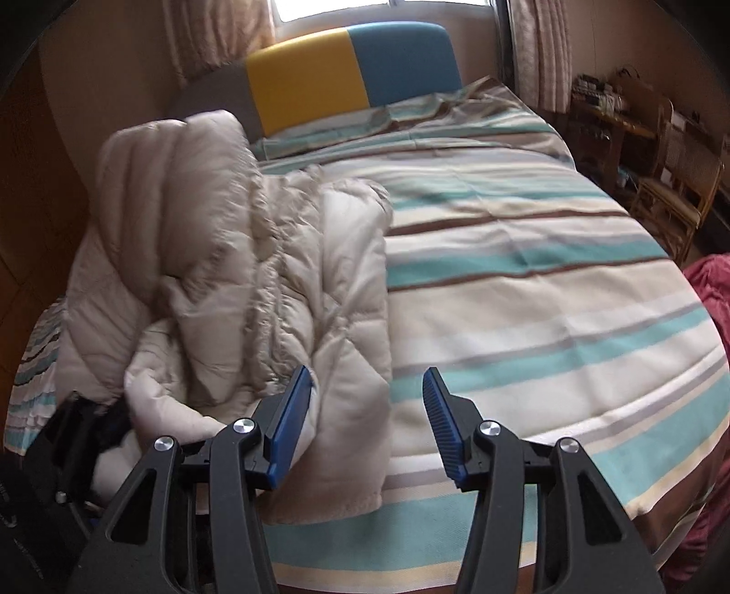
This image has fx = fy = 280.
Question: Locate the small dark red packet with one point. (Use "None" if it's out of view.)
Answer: None

Question: Give a pixel on the striped bed, and its distance along the optical axis in centimetres. (Use "None" if it's out of view.)
Answer: (525, 283), 22.0cm

Question: Please determine how far apart the surface at (201, 279) and the surface at (426, 171) are.
Answer: 34.6cm

